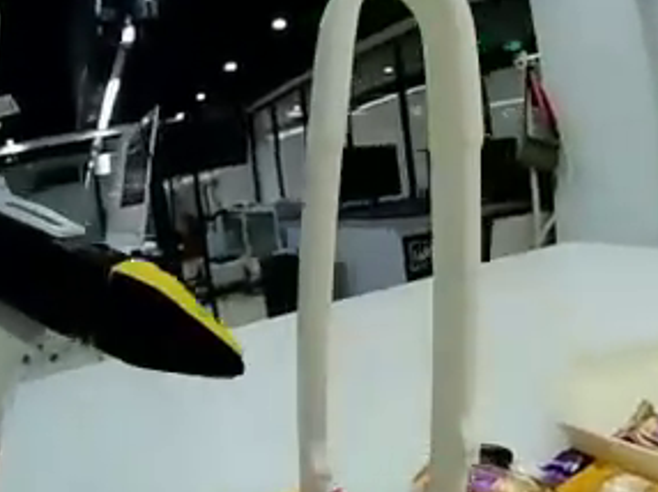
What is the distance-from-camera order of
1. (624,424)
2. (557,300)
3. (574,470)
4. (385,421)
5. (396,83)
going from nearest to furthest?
1. (574,470)
2. (624,424)
3. (385,421)
4. (557,300)
5. (396,83)

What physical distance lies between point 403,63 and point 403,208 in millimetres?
2160

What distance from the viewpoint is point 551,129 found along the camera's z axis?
2.41 meters

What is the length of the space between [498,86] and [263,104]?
320.3cm

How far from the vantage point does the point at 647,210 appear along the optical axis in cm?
208.9

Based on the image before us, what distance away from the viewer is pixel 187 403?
0.45 meters

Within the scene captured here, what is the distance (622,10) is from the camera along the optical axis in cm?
196.1

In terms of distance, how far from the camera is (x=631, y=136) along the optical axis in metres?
2.09

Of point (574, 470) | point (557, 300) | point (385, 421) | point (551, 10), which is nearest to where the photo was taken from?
point (574, 470)

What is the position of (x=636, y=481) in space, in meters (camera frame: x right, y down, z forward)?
(0.168, 0.128, 0.204)

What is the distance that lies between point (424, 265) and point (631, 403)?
2.04 metres

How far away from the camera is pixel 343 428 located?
0.37m

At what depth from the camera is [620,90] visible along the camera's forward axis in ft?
6.85

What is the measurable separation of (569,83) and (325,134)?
2.75m

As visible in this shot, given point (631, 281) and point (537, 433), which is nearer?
point (537, 433)

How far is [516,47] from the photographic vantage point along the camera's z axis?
3.29 metres

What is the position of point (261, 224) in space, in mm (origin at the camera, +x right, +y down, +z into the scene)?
(-740, -242, 5270)

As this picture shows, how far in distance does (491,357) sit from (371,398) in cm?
14.2

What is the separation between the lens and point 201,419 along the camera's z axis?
1.355 feet

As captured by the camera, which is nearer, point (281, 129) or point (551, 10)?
point (551, 10)

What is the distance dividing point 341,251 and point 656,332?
227.3 centimetres

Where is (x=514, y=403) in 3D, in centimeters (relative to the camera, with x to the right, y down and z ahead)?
(15.3, 13.0, 36.7)

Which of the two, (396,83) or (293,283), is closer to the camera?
(293,283)
